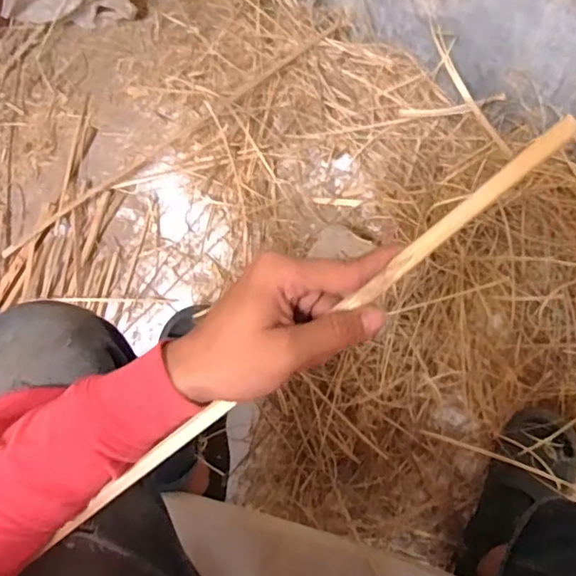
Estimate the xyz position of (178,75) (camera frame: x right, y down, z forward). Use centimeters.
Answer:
(-20.2, -39.2, 107.3)

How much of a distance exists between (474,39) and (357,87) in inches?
9.37

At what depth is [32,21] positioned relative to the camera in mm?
1121

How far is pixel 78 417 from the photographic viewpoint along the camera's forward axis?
0.327 m

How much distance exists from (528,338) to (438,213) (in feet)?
0.834

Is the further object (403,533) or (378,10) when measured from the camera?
(378,10)

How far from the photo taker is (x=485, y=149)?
0.907m

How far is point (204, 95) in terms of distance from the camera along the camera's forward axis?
1.054 metres

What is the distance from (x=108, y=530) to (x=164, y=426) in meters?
0.140

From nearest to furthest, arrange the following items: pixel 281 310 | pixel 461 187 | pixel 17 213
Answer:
pixel 281 310 < pixel 461 187 < pixel 17 213

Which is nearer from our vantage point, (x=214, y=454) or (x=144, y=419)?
(x=144, y=419)

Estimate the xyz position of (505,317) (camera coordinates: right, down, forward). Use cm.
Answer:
(36.8, 5.0, 91.2)

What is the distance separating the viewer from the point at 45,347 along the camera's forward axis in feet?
1.312

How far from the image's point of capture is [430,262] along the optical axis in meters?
0.879

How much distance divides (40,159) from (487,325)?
0.853 m

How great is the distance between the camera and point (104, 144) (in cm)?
105.4

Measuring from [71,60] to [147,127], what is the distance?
21.2 centimetres

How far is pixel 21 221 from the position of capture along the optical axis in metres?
1.022

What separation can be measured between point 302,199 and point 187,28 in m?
0.421

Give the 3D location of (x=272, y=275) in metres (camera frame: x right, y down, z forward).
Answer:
(-0.008, -0.007, 0.314)

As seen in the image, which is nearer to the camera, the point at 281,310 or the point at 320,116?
the point at 281,310

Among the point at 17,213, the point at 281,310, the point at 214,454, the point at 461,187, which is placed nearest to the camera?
the point at 281,310

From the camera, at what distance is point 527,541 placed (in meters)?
0.606
